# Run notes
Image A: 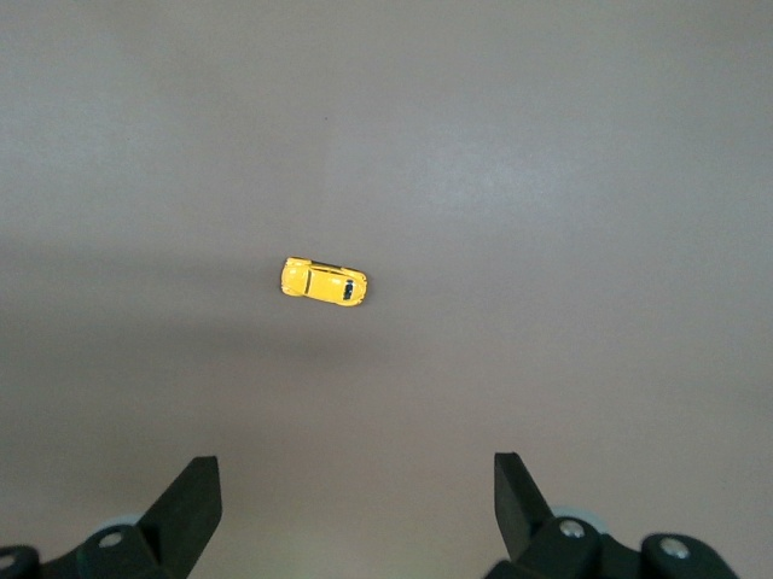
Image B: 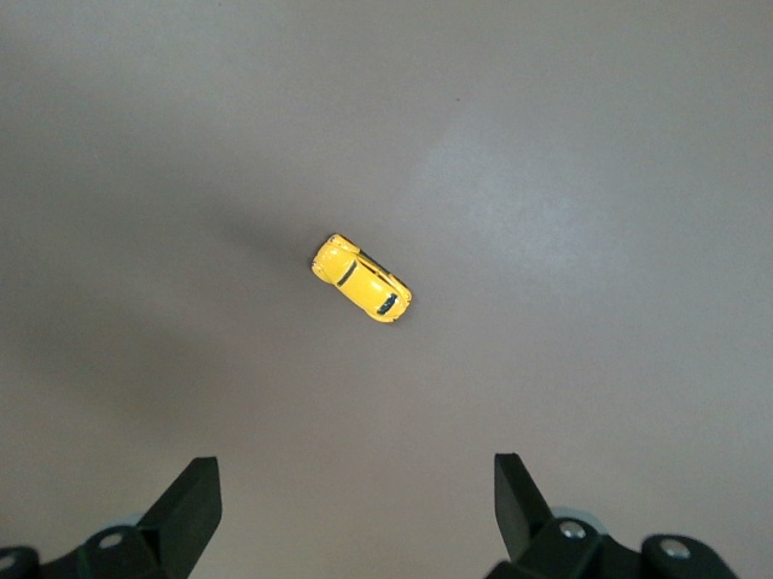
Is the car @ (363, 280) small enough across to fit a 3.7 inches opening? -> Yes
